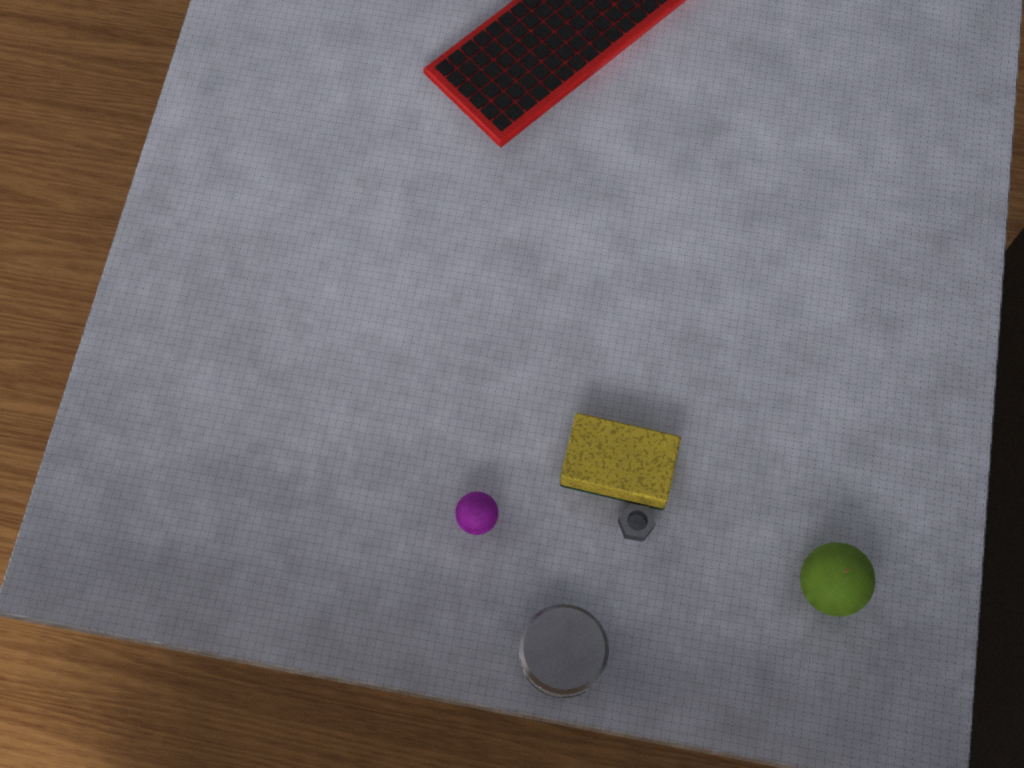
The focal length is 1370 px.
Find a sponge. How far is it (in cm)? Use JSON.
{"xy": [620, 461], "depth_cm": 135.7}
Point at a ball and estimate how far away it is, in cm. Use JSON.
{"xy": [476, 513], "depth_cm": 133.0}
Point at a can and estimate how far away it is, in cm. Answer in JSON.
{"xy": [563, 651], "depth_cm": 129.1}
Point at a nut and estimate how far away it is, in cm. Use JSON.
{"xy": [642, 513], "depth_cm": 136.1}
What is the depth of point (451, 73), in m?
1.53
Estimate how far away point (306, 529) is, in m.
1.37
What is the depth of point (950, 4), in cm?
158.6
